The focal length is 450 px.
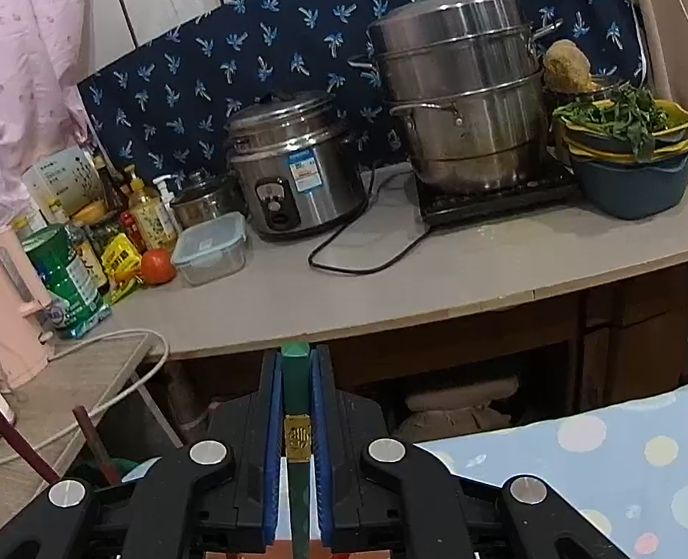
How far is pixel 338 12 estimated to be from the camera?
0.905m

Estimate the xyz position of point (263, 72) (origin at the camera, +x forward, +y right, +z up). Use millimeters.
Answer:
(997, -186, 493)

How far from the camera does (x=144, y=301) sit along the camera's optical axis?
0.855 meters

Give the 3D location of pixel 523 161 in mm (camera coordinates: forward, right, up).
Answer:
(707, 305, 192)

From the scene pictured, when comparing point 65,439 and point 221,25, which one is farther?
point 221,25

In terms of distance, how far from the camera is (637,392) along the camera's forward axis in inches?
30.78

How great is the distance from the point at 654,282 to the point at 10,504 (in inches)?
38.59

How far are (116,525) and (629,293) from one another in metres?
0.795

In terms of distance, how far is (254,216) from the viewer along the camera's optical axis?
885mm

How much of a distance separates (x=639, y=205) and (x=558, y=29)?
504mm

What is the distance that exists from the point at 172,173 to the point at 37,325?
64.6 cm

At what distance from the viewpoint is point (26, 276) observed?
0.609 metres

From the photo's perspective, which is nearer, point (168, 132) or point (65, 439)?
point (65, 439)

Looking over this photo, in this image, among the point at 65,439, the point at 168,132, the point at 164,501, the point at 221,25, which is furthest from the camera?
the point at 168,132

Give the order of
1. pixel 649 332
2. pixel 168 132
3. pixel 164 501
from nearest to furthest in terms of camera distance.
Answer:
1. pixel 164 501
2. pixel 649 332
3. pixel 168 132

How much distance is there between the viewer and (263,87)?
1021mm

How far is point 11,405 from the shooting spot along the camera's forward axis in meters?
0.564

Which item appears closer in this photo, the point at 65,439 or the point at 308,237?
the point at 65,439

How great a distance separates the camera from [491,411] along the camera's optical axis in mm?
1078

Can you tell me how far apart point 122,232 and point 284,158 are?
1.479 feet

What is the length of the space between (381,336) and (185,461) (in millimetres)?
644

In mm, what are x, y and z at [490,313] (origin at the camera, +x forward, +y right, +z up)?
(687, 229, -55)

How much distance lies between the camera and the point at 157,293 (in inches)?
34.24
